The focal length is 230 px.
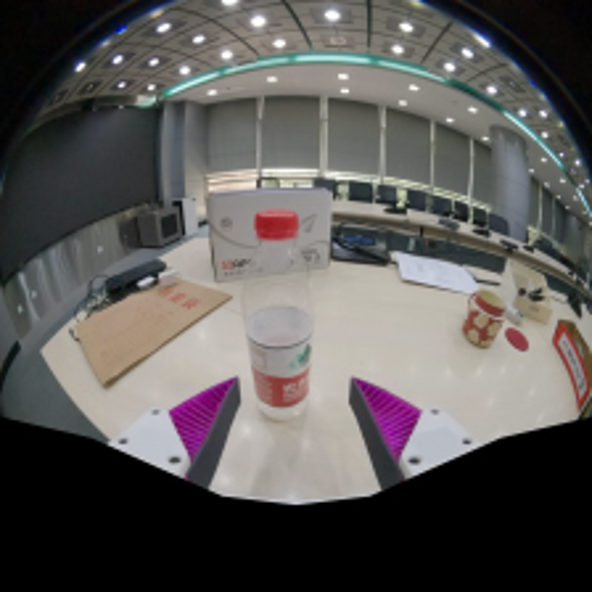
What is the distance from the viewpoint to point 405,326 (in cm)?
41.4

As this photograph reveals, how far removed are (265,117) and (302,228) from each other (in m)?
5.051

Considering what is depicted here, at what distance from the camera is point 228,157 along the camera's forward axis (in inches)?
171.49

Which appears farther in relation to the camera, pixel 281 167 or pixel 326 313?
pixel 281 167

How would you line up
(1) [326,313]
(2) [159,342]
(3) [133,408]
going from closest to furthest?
(3) [133,408]
(2) [159,342]
(1) [326,313]

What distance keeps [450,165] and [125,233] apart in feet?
23.585

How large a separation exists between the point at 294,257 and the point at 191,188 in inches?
191.05

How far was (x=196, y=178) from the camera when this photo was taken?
13.388 feet

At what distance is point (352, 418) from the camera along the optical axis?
0.807 ft

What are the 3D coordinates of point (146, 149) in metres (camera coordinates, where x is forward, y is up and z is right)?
(2.813, 2.632, -2.728)

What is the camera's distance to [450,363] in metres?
0.317

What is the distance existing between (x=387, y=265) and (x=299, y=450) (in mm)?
617

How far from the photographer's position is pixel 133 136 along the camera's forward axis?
2.363 meters

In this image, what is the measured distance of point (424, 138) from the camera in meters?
3.853

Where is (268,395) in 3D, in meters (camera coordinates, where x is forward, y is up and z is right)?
(0.222, -0.104, -0.030)

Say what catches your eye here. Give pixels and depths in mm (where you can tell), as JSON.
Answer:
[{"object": "clear plastic cup", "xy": [278, 360]}, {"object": "red sticker", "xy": [516, 339]}, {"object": "white table", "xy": [397, 331], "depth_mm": 401}, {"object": "patterned mug", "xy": [487, 318], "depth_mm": 317}]

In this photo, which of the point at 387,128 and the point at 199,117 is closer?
the point at 199,117

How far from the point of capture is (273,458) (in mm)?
200
